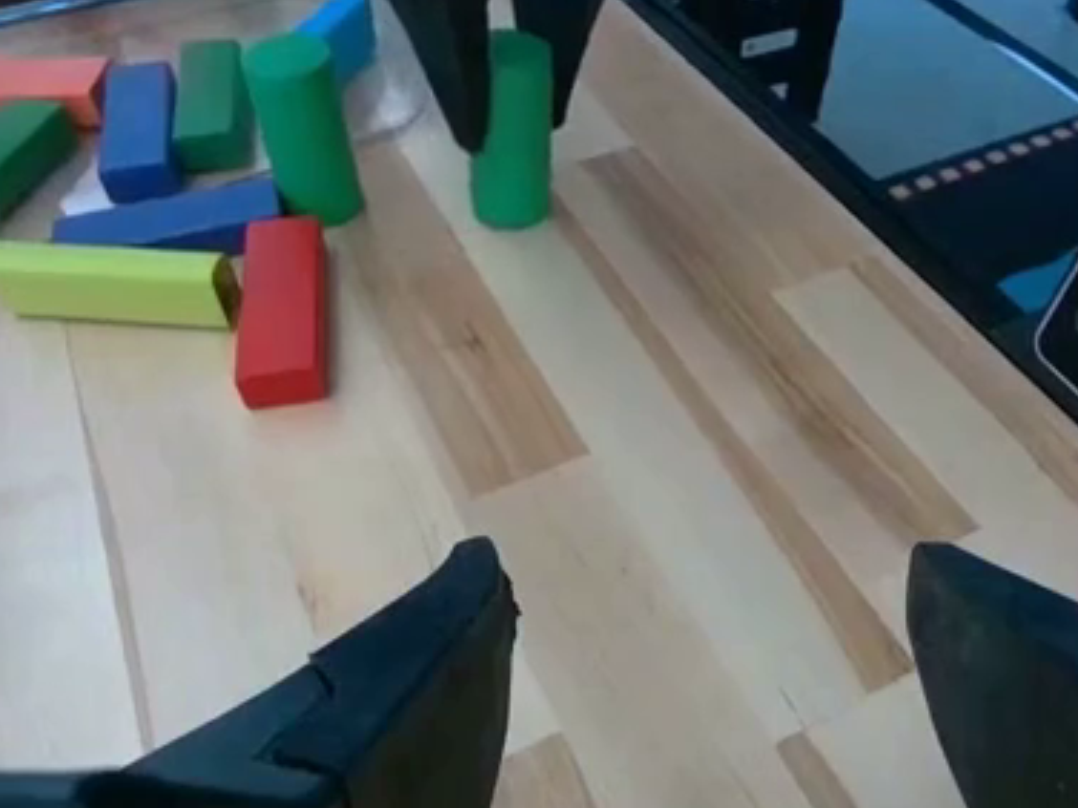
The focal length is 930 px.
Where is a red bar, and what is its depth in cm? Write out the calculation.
Position in the image: (276, 308)
Edges: (239, 312), (325, 312)
Apparent size = 325 - 239 = 86 px
Physical size ~ 2.7 cm
Depth = focal length * physical size / apparent size = 930 * 2.7 / 86 = 29.2 cm
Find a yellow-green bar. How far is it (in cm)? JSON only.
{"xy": [116, 279], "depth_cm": 28.8}
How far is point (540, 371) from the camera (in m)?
0.297
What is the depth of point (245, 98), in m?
0.371
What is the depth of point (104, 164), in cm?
32.8
